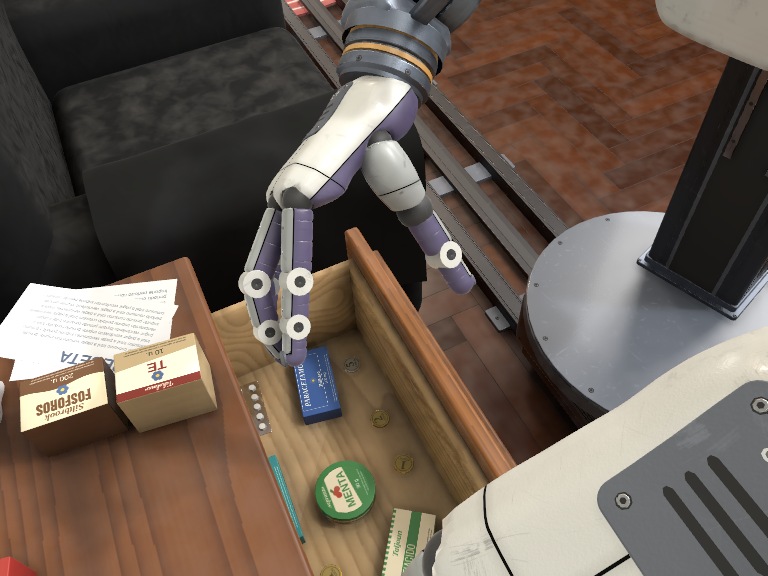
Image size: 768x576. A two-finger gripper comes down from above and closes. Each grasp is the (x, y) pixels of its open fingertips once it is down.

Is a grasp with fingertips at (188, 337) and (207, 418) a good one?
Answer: Yes

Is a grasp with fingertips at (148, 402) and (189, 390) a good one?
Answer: No

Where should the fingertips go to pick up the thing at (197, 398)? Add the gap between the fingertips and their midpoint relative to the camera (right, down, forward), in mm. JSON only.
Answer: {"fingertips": [[117, 410], [219, 378]], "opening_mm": 90, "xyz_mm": [-188, 93, 569]}

